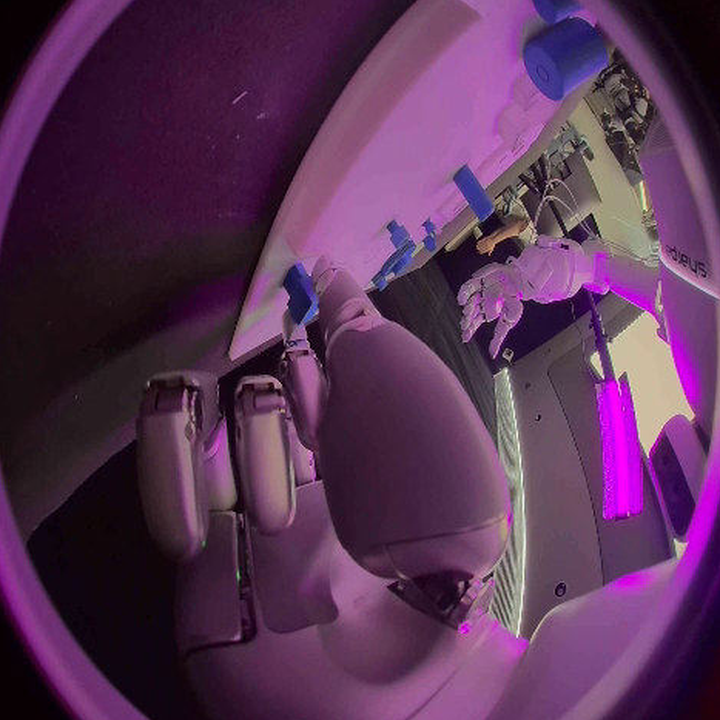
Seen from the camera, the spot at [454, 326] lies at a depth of one thousand nine hundred five millimetres.
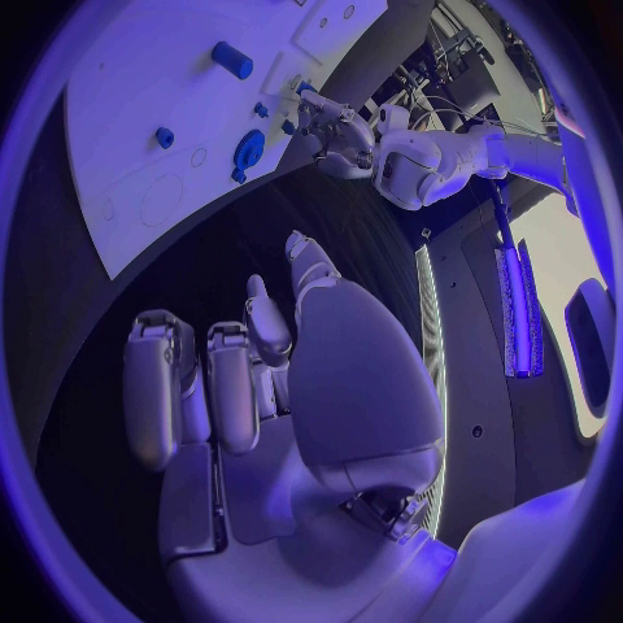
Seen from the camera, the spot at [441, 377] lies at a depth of one thousand one hundred thirteen millimetres.
